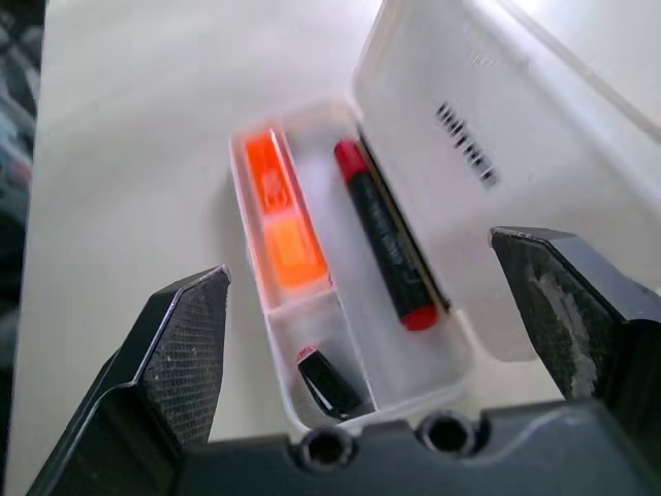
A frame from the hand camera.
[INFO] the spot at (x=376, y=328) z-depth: 20.1 centimeters.
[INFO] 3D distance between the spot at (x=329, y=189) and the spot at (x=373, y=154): 3.3 centimeters.
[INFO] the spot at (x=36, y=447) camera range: 19.7 centimeters.
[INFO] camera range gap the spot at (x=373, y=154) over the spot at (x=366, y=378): 5.0 centimeters.
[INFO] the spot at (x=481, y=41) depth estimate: 17.3 centimeters.
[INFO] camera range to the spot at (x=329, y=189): 24.8 centimeters.
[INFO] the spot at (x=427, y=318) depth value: 18.7 centimeters.
